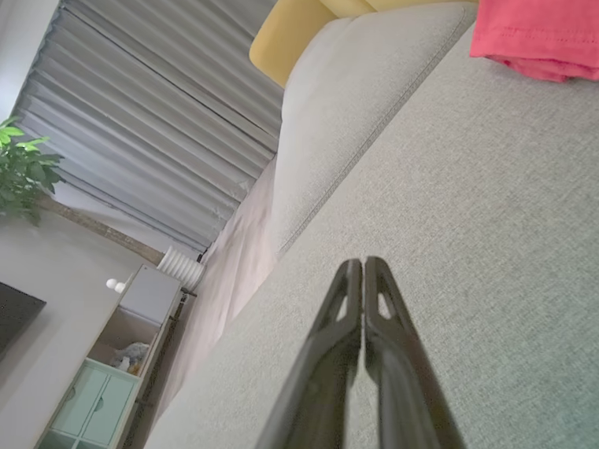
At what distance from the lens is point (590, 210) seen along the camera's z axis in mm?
148

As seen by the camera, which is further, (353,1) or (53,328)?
(53,328)

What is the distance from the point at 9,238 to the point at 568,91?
146.77 inches

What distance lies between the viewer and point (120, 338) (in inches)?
113.65

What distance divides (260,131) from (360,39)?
285.2cm

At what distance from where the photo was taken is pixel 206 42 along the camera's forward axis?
3.486 meters

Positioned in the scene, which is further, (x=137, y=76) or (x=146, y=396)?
(x=137, y=76)

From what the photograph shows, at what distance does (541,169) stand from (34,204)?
381.1cm

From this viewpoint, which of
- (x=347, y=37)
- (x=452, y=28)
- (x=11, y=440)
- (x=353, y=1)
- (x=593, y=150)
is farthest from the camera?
(x=11, y=440)

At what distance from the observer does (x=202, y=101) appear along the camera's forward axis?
3.686 meters

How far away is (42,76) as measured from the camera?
3618 mm

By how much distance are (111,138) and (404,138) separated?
3983mm

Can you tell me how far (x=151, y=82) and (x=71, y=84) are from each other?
0.666 m

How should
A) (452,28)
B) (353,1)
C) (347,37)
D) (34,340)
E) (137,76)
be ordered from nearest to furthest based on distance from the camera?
(452,28), (347,37), (353,1), (34,340), (137,76)

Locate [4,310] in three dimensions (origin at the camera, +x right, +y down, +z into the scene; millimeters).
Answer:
(-1787, 528, 2592)

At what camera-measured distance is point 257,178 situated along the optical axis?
3.989 meters

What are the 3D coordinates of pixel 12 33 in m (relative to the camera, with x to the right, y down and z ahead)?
(-2.254, -1.511, 3.404)

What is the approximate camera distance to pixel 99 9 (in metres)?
3.393

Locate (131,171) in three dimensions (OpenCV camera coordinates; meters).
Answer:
(-1.571, -0.494, 3.973)

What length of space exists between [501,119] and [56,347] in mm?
3081

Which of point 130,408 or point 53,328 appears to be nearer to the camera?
point 130,408

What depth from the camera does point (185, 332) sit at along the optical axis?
114.57 inches

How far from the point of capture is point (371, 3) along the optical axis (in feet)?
4.601
